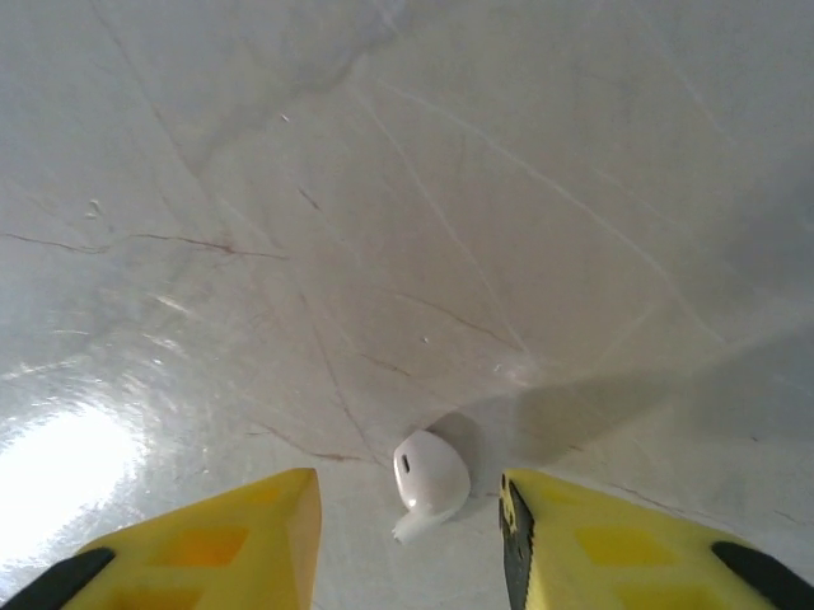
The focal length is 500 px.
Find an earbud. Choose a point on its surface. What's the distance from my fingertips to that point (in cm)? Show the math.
Where the fingertips would meet: pixel (408, 495), depth ≈ 9.3 cm
Earbud: pixel (430, 470), depth ≈ 9.8 cm
Forward = object depth − fingertip depth = 9.8 − 9.3 = 0.5 cm
Right of the fingertips ≈ 0.4 cm
Down from the fingertips ≈ -0.3 cm
Straight-line distance = √(forward² + right² + down²) = √(0.5² + 0.4² + (-0.3)²) = 0.7 cm
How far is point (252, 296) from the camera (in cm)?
10.7
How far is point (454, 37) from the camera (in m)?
0.073
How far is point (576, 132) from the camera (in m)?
0.073
